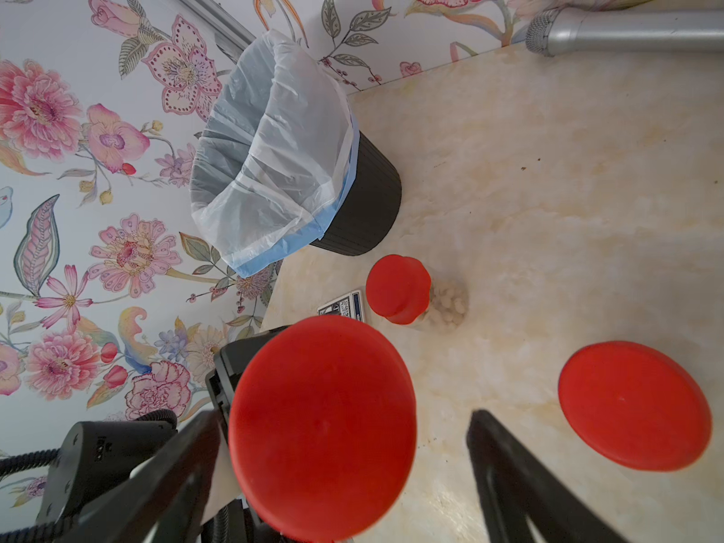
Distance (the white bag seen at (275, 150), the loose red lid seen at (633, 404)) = 33.8cm
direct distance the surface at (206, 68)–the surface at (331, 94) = 42.6cm
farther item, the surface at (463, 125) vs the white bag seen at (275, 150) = The surface at (463, 125)
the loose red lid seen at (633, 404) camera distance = 19.1cm
